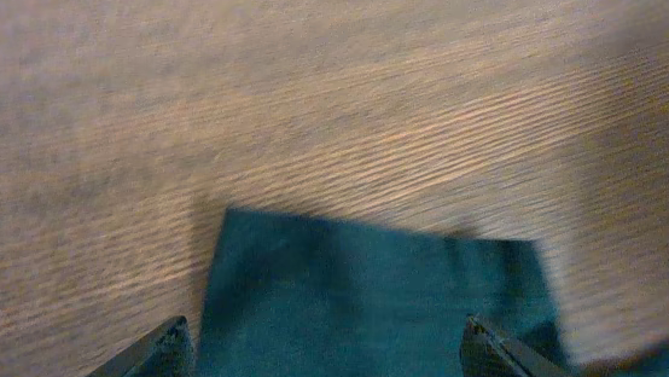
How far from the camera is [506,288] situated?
151 millimetres

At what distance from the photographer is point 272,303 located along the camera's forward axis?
0.438 feet

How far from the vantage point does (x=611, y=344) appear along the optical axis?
0.526 ft

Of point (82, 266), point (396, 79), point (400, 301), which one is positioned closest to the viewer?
point (82, 266)

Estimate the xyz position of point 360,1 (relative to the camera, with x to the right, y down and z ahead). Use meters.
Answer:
(0.011, -0.082, 0.174)

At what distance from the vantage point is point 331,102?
0.519ft

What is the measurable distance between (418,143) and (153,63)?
10.7cm

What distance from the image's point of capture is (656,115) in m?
0.198

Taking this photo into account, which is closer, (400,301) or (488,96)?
(400,301)

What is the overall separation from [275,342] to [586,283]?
0.131 meters

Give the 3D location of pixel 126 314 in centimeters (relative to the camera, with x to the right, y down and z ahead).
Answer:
(-6.7, 4.0, 12.3)

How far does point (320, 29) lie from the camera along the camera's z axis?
6.51 inches

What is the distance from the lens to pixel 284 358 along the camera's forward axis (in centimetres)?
13.0

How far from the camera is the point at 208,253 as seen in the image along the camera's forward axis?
13.3 cm

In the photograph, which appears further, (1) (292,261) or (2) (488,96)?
(2) (488,96)

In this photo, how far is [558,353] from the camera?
5.92 inches

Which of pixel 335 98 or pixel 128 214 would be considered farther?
pixel 335 98

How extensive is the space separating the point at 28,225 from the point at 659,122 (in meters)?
0.275

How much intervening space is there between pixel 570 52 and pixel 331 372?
0.186 metres

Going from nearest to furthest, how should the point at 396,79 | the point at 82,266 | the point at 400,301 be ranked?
1. the point at 82,266
2. the point at 400,301
3. the point at 396,79

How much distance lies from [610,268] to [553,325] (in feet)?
0.141

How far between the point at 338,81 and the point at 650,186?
6.13 inches

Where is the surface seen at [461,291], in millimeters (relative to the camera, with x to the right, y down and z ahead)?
(49, 40, 149)
